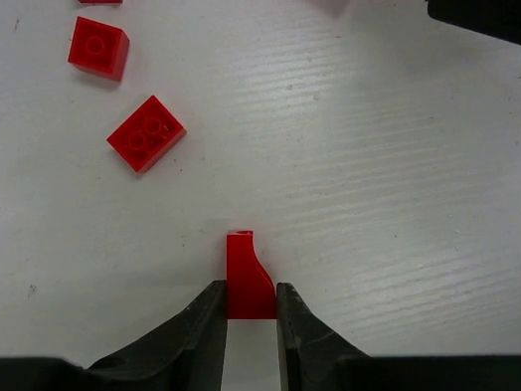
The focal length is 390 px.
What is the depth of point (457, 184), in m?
0.161
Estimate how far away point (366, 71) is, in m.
0.152
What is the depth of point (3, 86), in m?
0.143
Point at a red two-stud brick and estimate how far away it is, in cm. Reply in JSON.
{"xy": [149, 131], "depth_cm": 13.9}
